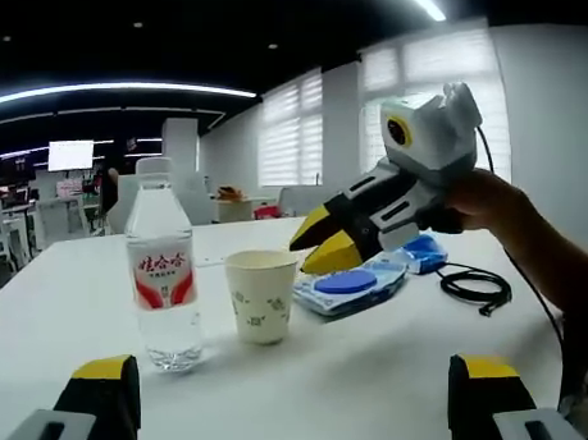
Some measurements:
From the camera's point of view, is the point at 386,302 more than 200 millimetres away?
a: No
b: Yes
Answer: b
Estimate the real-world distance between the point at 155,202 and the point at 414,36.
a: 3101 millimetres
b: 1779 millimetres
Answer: a
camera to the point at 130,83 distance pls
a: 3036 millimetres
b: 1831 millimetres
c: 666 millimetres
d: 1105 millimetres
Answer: a
